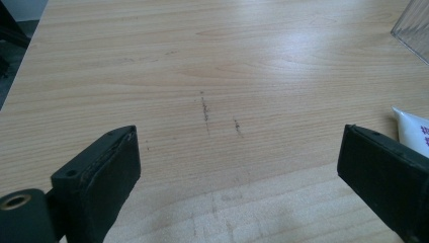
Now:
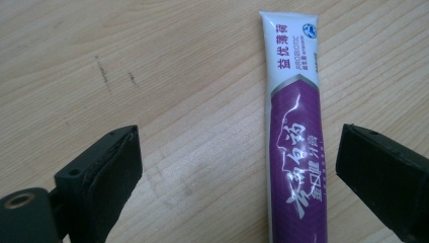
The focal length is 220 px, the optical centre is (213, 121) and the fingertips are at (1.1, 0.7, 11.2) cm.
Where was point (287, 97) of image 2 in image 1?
out of view
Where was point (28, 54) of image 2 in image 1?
[132, 67]
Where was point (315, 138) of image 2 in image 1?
out of view
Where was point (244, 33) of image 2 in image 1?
[368, 123]
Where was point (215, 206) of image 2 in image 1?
out of view
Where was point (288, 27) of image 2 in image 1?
out of view
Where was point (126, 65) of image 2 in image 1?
[233, 111]
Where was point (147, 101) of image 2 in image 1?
[250, 157]
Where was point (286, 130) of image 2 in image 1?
out of view
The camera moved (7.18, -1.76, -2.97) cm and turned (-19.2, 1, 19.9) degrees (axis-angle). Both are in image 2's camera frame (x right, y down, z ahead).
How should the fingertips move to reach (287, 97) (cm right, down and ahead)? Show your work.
Same point in image 1: out of view, so can't triangulate
Depth ≈ 13.9 cm
Right of the camera = (x − centre x) × depth / focal length = (287 − 213) × 13.9 / 220 = 4.7 cm
Down from the camera = (y − centre y) × depth / focal length = (97 − 121) × 13.9 / 220 = -1.5 cm
From the fingertips = (right, down, depth) − fingertips = (4.7, -1.5, 13.9) − (1.1, 0.7, 11.2) = (3.6, -2.2, 2.7) cm
Between the fingers? no
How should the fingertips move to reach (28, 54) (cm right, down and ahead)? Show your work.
Same point in image 1: (132, 67)
Lens distortion: small
Without the rotation = (132, 67) rotated by (19.2, -1, -19.9) degrees = (88, 18)
Disparity in x = 88 − 28 = 60 px
Pixels from centre = 88 − 213 = -125 px
Depth = (focal length × move right − pixels from centre × move ahead) / disparity = (220 × 7.18 − (-125) × (-2.97)) / 60 = (1579.6 − 371.25) / 60 = 1208.35 / 60 = 20.1 cm
Right of the camera ≈ -17.1 cm
Down from the camera ≈ -6.2 cm
From the fingertips = (right, down, depth) − fingertips = (-17.1, -6.2, 20.1) − (1.1, 0.7, 11.2) = (-18.2, -6.9, 8.9) cm
Between the fingers? no
